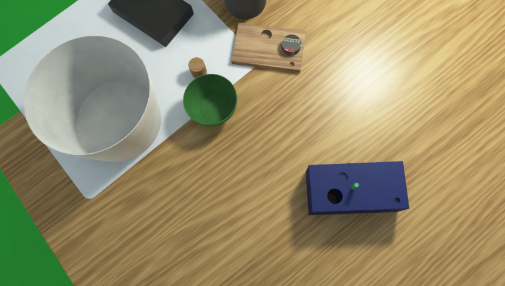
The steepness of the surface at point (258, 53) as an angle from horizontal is 0 deg.
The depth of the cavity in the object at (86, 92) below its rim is 0.132 m.
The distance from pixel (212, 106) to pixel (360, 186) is 0.302 m.
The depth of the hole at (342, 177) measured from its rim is 0.003 m.
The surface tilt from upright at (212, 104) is 90 deg.
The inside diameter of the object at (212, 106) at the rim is 0.093 m.
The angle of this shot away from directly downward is 15 deg.
